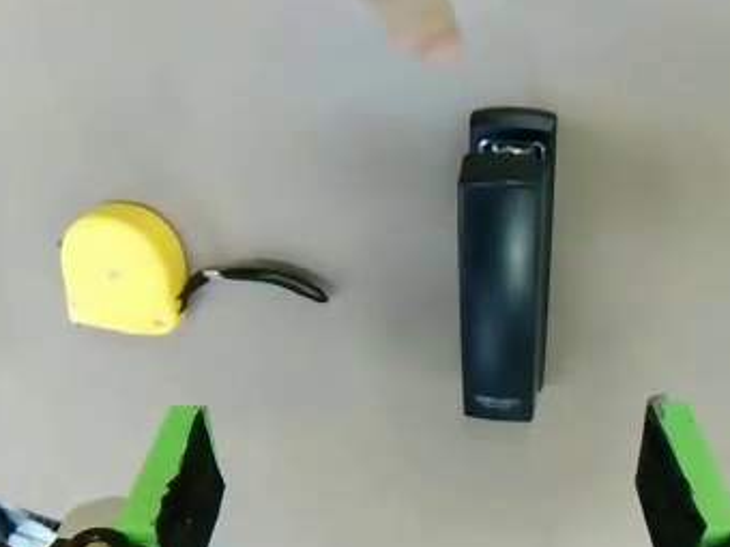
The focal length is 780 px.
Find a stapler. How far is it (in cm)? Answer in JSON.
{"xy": [505, 262], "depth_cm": 25.4}
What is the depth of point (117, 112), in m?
0.324
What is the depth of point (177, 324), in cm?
35.4
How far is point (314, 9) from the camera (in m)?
0.293
